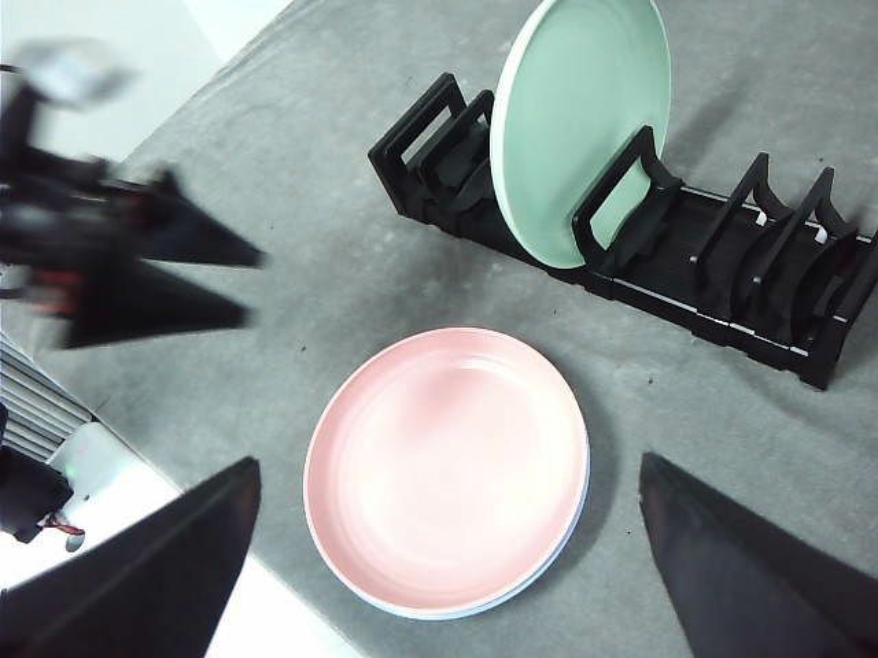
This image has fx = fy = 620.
### Robot, how far forward along the approach axis is the green plate at x=586, y=71 from your fingertips? Round it. Reply in plain English.
Close to 37 cm.

### left/right distance from the fingertips to the rack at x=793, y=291
Round it. Reply in plain English.
Roughly 23 cm right for the rack.

### depth of the rack
Round it. Reply in plain English.
It's about 41 cm away.

### What's the left-right separation from the fingertips to the green plate at x=586, y=71? Round it. Reply in plain English.
Should be 10 cm right.

### How far are the gripper fingertips from the pink plate at x=446, y=466? Round it. Reply in plain English.
My estimate: 33 cm.

